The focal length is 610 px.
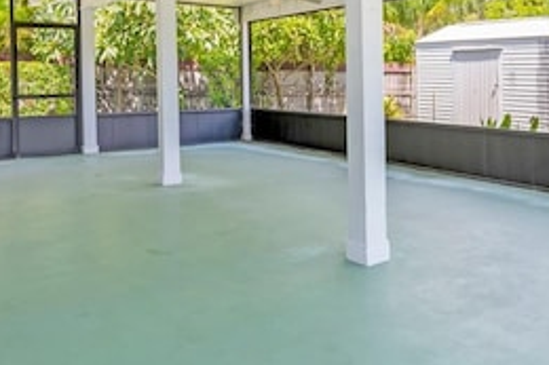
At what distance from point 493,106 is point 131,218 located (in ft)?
14.8

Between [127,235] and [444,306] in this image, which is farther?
[127,235]

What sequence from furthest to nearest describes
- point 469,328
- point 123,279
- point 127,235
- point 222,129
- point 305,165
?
point 222,129, point 305,165, point 127,235, point 123,279, point 469,328

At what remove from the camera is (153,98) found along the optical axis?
1134 centimetres

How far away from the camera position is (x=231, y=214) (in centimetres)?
590

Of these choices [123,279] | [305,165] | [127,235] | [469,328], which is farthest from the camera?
[305,165]

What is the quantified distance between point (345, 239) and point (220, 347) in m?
2.04

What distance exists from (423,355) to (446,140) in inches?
218

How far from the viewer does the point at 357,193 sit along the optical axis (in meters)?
4.27

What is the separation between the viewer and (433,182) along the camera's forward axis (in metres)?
7.27

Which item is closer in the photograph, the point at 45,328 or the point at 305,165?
the point at 45,328

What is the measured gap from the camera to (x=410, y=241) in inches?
189

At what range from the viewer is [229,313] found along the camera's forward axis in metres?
3.47

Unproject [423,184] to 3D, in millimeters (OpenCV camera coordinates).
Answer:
(1772, 2, 7141)

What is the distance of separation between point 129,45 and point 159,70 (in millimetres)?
4300

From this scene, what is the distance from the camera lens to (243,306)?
3.55 metres

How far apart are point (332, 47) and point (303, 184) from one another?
442 cm

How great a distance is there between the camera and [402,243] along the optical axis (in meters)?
4.74

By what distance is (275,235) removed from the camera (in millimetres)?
5098

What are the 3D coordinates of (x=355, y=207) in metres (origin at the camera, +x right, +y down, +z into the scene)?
(0.58, 0.16, 4.30)

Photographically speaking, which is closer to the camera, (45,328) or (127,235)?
(45,328)

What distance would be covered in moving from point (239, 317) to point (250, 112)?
8.96 metres

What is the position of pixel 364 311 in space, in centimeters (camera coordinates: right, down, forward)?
(50, 68, 344)
